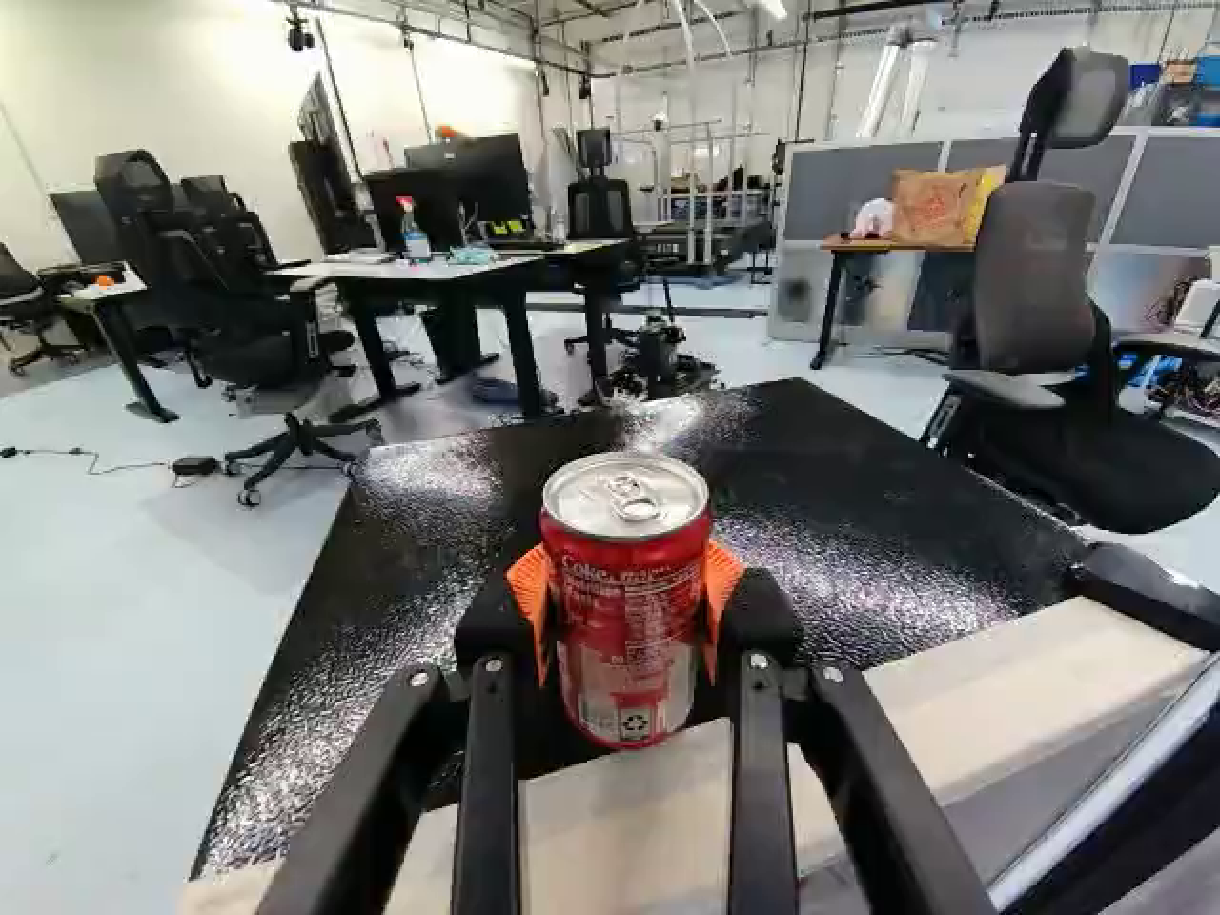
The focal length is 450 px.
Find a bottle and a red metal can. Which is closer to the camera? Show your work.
Bottle: at (416, 248), depth ≈ 181.9 cm
Red metal can: at (624, 513), depth ≈ 14.4 cm
Comparison: 14.4 < 181.9
Closer: red metal can
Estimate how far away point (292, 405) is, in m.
1.777
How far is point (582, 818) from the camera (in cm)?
16.2
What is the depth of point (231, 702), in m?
1.068
